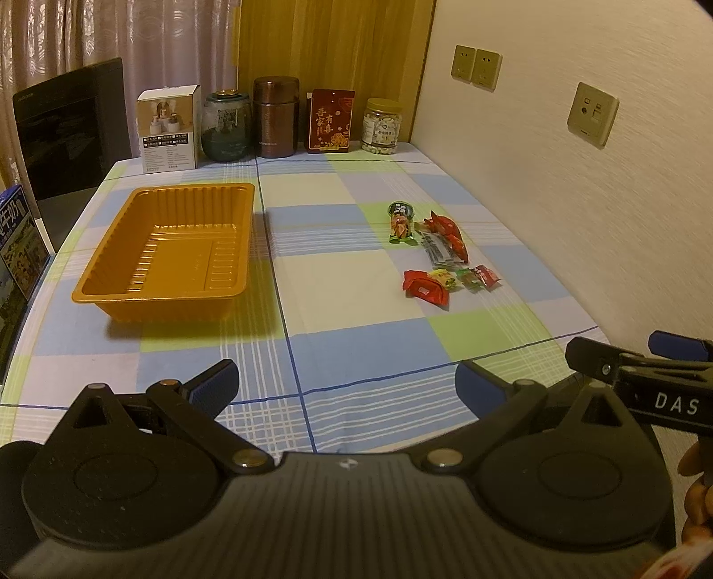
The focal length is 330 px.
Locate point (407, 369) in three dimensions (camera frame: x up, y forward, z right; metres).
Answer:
(-0.095, 0.351, 0.066)

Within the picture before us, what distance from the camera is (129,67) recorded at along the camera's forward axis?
3.519 feet

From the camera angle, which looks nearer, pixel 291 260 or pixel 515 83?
pixel 291 260

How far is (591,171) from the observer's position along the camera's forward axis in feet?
1.330

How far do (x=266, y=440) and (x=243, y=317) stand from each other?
0.157 metres

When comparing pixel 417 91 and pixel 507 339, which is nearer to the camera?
pixel 507 339

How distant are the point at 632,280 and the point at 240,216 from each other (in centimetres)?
62.5

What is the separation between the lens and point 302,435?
28.3 centimetres

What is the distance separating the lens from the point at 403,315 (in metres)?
0.412

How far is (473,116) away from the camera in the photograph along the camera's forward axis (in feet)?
2.145

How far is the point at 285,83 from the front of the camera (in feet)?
2.132

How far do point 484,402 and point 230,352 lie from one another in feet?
0.966

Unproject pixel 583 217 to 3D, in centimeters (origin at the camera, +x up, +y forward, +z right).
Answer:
(10.6, 43.9, 39.0)

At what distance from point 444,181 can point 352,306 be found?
48.7 centimetres

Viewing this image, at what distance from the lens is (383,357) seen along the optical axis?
0.360 m

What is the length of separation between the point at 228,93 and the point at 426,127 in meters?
0.535

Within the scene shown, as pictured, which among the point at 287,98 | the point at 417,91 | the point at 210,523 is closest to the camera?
the point at 210,523

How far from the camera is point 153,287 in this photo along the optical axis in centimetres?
39.6

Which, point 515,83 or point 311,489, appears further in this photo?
point 515,83

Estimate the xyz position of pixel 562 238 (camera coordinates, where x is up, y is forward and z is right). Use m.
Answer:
(0.076, 0.491, 0.377)

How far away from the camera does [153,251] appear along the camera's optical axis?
17.71 inches

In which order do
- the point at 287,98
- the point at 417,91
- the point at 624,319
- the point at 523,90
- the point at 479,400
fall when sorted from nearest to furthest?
the point at 479,400, the point at 624,319, the point at 523,90, the point at 287,98, the point at 417,91

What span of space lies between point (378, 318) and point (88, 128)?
0.922 metres
